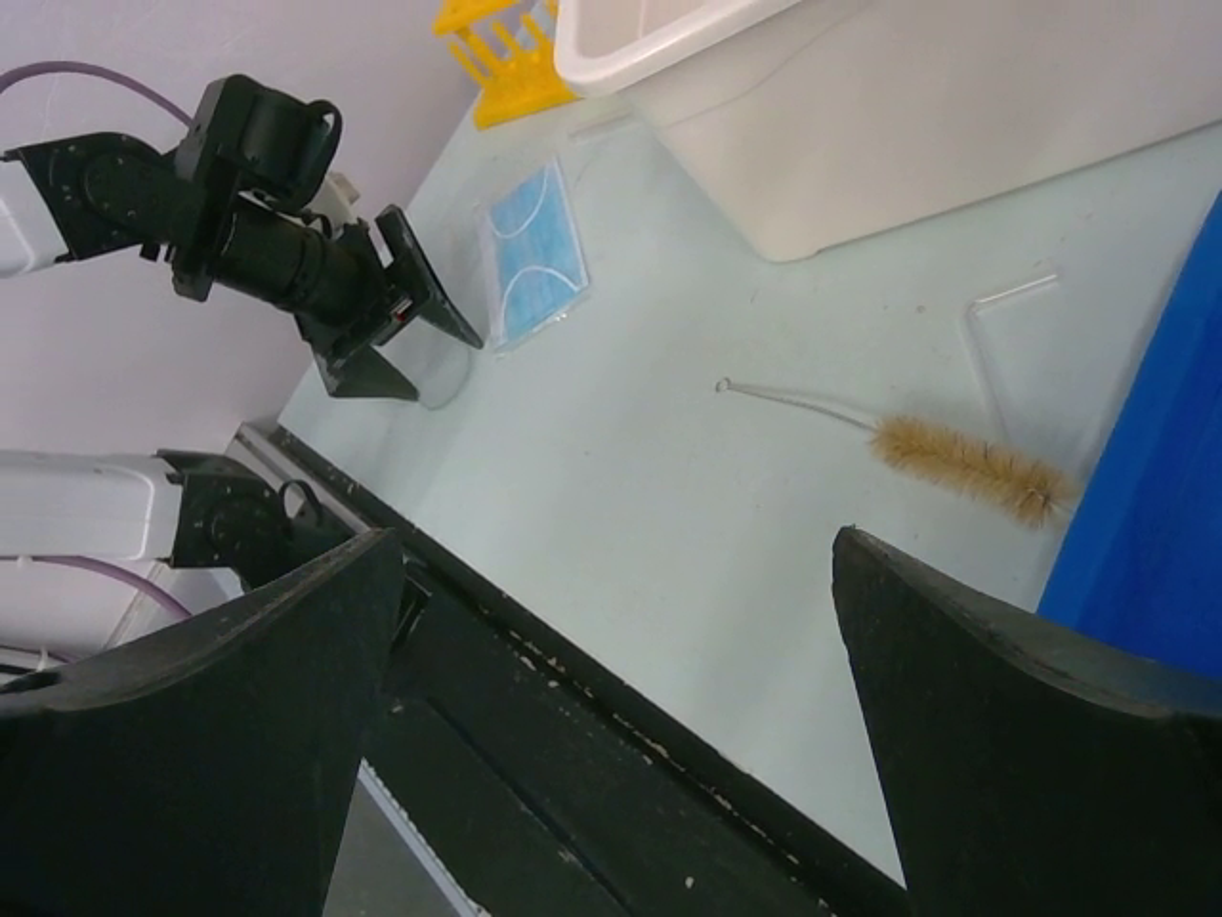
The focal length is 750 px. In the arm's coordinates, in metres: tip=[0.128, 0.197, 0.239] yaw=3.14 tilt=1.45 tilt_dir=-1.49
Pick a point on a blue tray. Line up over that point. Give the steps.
Blue tray: pixel (1138, 526)
Going straight down, the gripper lands at: (934, 731)
Error right in the picture ~ 0.092 m
Error up in the picture ~ 0.044 m
Picture right, in the arm's axes = (cos(yaw), sin(yaw)) = (cos(3.14), sin(3.14)) = (-1.000, 0.002)
Picture up, in the arm's axes = (-sin(yaw), cos(yaw)) = (-0.002, -1.000)
Move = error right * picture right + error up * picture up = 0.092 * (-1.000, 0.002) + 0.044 * (-0.002, -1.000) = (-0.092, -0.044) m
Goal = tip + move = (0.128, 0.197) + (-0.092, -0.044) = (0.036, 0.153) m
Length of the move = sqrt((-0.092)**2 + (-0.044)**2) = 0.102 m
Lined up already (within 0.02 m)? 0.102 >= 0.02, so no
